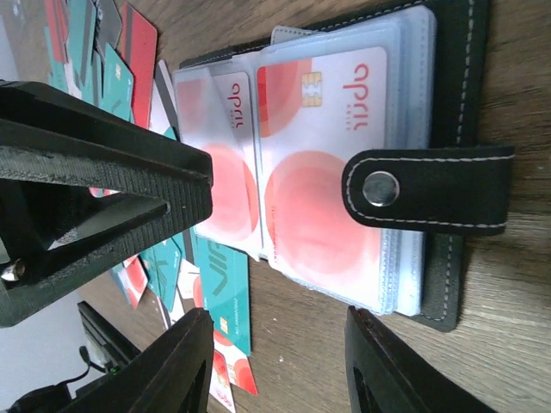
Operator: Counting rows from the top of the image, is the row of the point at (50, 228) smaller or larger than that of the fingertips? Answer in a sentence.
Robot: The row number is smaller for the point at (50, 228).
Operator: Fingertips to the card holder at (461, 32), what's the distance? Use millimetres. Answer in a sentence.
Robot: The card holder at (461, 32) sits 94 mm from the gripper's fingertips.
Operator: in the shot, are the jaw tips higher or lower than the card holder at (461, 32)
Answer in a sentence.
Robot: In the shot, the jaw tips appear lower than the card holder at (461, 32).
